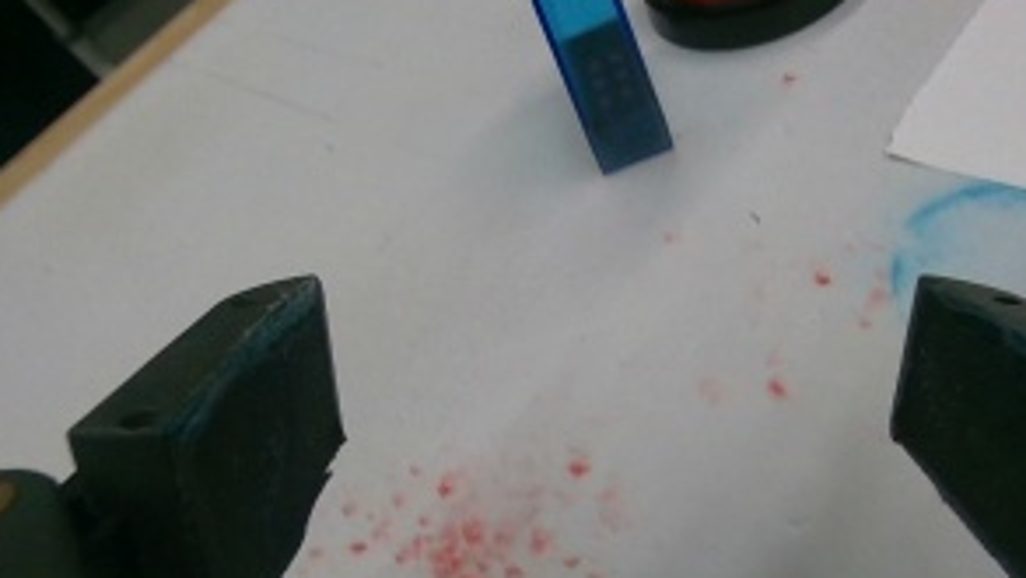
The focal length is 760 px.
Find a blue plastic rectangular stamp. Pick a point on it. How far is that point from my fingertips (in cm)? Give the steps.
Where the fingertips would meet: pixel (612, 339), depth ≈ 10.8 cm
Blue plastic rectangular stamp: pixel (611, 50), depth ≈ 18.5 cm
Ahead = object depth - fingertip depth = 18.5 - 10.8 = 7.7 cm
Right of the fingertips ≈ 0.3 cm
Down from the fingertips ≈ -7.4 cm
Straight-line distance = sqrt(ahead^2 + right^2 + down^2) = sqrt(7.7^2 + 0.3^2 + (-7.4)^2) = 10.7 cm
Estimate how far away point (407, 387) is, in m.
0.196
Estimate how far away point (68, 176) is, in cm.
33.7
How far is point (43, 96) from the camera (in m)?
1.358
